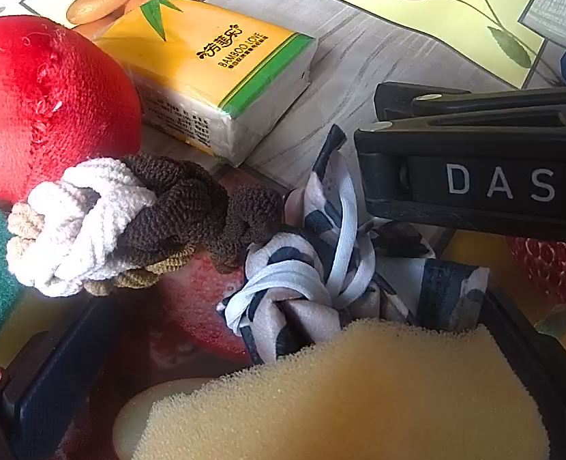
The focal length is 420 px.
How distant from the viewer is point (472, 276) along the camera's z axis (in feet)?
0.305

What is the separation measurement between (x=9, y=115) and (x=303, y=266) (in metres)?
0.074

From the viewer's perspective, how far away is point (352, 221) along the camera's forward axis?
89 millimetres

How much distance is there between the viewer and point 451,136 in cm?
6.8

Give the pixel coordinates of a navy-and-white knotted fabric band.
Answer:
(314, 284)

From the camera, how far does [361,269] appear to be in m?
0.089

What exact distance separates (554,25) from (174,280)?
0.726 feet

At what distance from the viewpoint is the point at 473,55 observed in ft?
0.528

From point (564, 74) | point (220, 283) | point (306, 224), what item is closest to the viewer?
point (306, 224)

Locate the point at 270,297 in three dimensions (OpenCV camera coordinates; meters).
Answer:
(-0.003, 0.013, 0.083)

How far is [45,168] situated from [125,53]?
0.061 metres

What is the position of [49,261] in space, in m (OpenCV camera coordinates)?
(-0.049, 0.008, 0.078)

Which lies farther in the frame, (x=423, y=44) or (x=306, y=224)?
(x=423, y=44)

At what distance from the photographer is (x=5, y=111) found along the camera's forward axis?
78mm

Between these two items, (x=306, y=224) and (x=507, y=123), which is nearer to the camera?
(x=507, y=123)

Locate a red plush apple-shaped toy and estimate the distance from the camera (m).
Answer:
(27,106), 0.080 m

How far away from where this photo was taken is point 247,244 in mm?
95

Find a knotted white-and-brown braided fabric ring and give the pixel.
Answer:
(116, 236)

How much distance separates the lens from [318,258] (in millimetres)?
90

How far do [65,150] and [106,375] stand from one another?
0.200 ft
